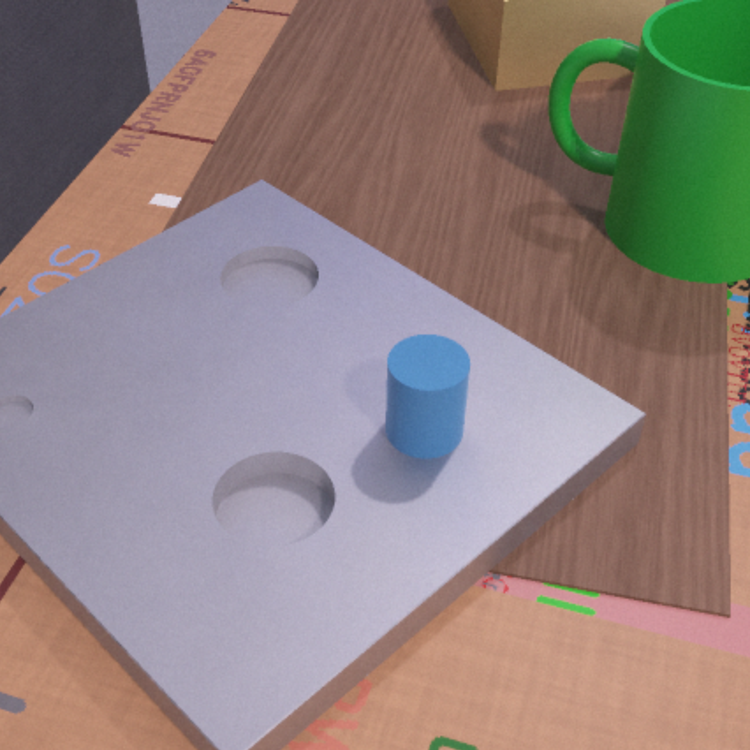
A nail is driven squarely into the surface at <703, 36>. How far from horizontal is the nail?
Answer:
About 0°.
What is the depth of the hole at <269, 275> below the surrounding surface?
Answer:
About 7 mm.
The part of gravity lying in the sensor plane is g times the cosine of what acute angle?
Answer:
About 44°.
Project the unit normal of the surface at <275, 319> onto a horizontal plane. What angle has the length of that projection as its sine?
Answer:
About 0°.
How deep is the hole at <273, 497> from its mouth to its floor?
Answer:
About 12 mm.
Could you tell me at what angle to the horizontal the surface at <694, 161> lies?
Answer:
About 90°.
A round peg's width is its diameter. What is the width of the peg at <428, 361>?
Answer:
About 29 mm.
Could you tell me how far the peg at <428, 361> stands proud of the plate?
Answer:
About 34 mm.
